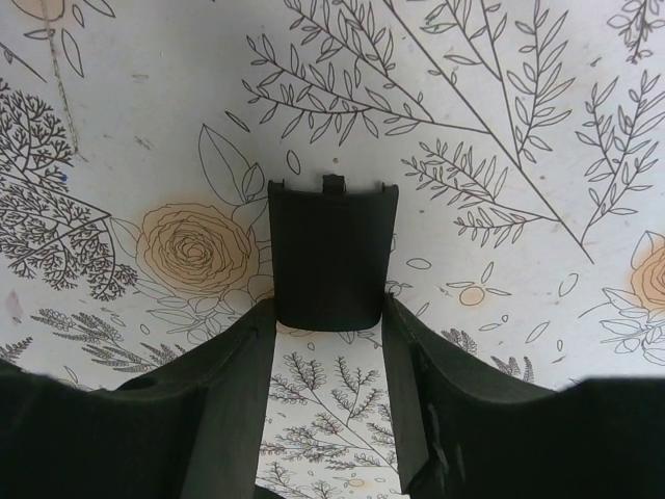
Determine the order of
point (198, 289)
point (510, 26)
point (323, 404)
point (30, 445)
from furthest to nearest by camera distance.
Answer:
point (323, 404) > point (198, 289) > point (510, 26) > point (30, 445)

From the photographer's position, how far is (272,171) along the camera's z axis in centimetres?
11.9

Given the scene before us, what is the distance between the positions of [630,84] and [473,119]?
0.040 m

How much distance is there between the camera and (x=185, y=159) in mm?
117

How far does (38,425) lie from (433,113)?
0.344 ft

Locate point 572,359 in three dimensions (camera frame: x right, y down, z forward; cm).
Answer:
(9.9, 4.4, 16.8)

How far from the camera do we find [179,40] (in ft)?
0.325

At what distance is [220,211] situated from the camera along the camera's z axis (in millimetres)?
127

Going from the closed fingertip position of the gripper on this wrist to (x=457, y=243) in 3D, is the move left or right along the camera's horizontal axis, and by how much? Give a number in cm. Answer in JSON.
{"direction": "right", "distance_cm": 4.2}

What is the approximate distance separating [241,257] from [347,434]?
0.116 metres

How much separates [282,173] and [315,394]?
0.108 m

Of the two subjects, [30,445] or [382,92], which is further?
[382,92]

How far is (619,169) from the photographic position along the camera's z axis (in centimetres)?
11.8

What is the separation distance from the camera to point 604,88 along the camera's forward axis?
0.105 m

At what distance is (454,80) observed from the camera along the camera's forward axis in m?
0.104

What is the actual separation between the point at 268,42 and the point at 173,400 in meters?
0.083

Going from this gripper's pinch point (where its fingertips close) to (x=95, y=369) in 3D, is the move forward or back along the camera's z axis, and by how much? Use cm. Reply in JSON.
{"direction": "forward", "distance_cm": 2.5}

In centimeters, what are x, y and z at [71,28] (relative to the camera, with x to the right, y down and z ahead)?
(-6.3, -5.4, 9.8)

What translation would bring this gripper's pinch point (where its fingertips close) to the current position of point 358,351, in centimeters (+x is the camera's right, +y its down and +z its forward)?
(1.2, 2.1, 1.7)

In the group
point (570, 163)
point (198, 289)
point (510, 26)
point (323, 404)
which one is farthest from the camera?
point (323, 404)

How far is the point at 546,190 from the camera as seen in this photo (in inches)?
4.80

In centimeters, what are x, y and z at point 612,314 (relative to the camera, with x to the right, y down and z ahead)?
(10.5, 2.3, 15.2)

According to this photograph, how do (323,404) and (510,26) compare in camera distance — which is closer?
(510,26)

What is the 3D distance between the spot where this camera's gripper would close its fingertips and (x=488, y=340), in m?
0.066

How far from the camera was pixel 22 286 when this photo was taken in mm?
147

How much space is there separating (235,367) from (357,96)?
74 mm

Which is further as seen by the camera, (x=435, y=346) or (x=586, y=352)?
(x=586, y=352)
